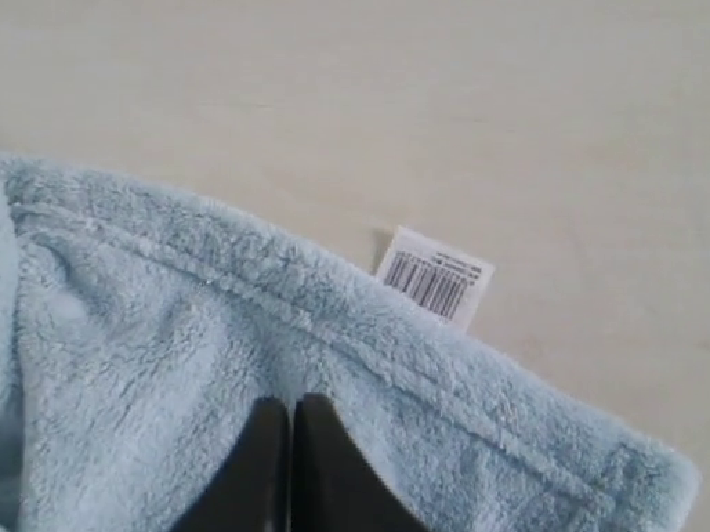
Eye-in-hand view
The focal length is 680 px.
What's the depth to the table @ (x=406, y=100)? I need it in centimetres. Roughly is fine. Tell me briefly.
The depth is 22 cm.
Give me the width of the white barcode label, please. I need it in centimetres. Roughly is fine. Tell me briefly.
That'd be about 2 cm.
What distance is there between the towel @ (x=131, y=362) and the table? I need it in centimetres. Roughly is fine. Tell me briefly.
My estimate is 12 cm.
The white barcode label is how far from the camera? I need it in centimetres. Roughly is fine. Tell me briefly.
About 20 cm from the camera.
Whats the length of the white barcode label
I need it in centimetres. Roughly is fine. Tell me briefly.
Roughly 3 cm at its longest.
